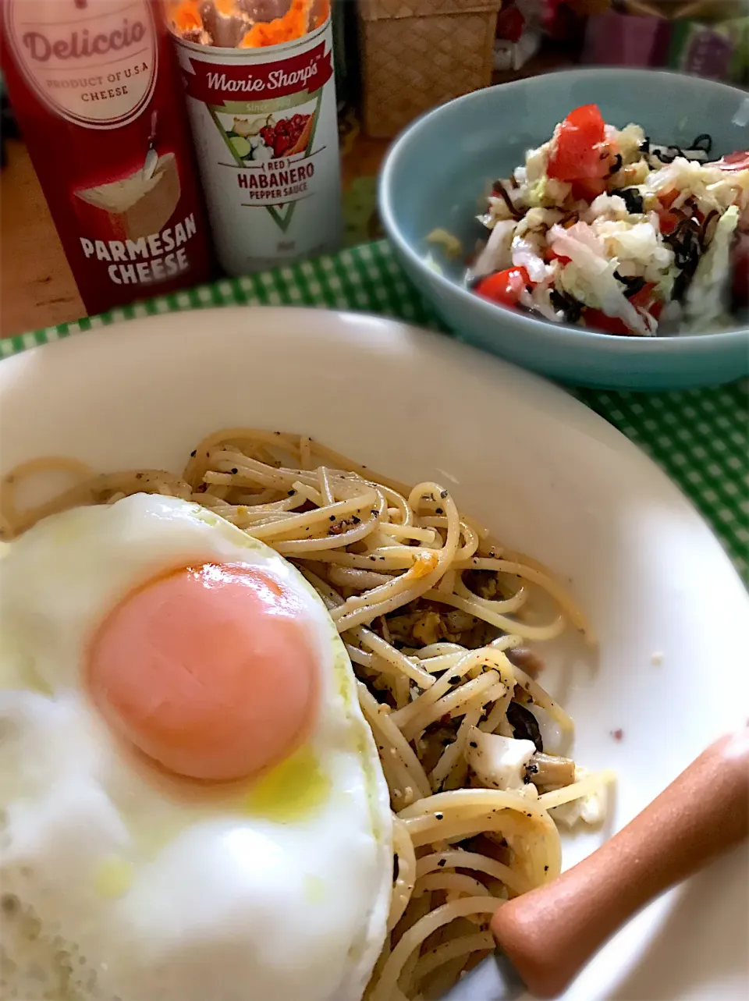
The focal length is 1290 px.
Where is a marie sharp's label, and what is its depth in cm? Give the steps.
Location: (268, 149)
Edge pixels: (255, 49), (279, 261)
Apparent span = sqrt((279 - 255)**2 + (261 - 49)**2) = 213 px
Physical span ~ 5.7 cm
Depth = focal length * physical span / apparent span = 1290 * 5.7 / 213 = 34.5 cm
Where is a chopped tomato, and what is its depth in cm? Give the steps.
Location: (580, 146)
Edge pixels: (571, 180), (592, 104)
Apparent span = sqrt((592 - 571)**2 + (180 - 104)**2) = 79 px
Physical span ~ 2.2 cm
Depth = focal length * physical span / apparent span = 1290 * 2.2 / 79 = 35.9 cm
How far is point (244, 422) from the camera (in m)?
0.349
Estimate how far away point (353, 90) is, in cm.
45.6
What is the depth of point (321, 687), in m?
0.285
